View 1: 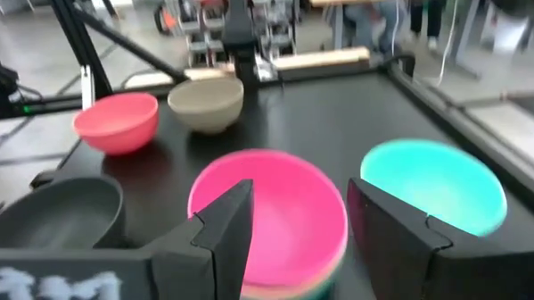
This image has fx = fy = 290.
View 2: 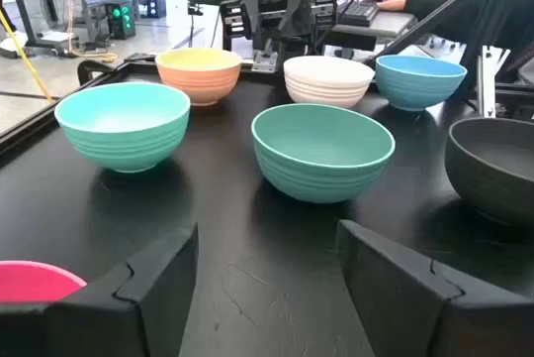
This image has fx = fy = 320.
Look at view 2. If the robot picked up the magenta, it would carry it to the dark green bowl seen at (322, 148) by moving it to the right in the frame.
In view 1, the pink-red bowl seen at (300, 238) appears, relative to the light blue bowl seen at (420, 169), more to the left.
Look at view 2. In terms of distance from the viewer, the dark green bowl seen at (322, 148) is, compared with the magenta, farther.
